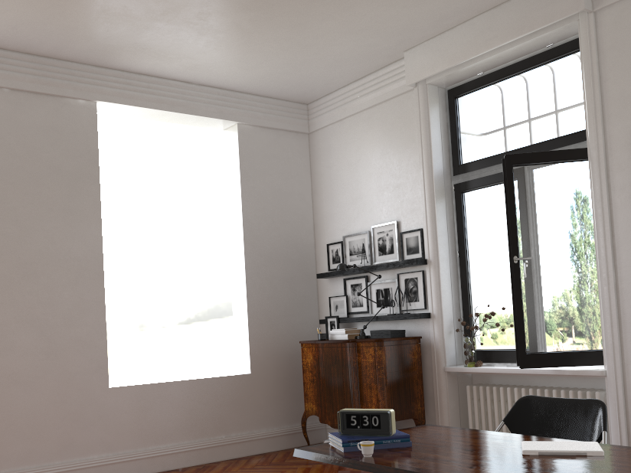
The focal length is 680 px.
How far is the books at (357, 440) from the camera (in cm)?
341.4
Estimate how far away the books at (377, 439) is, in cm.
341.5
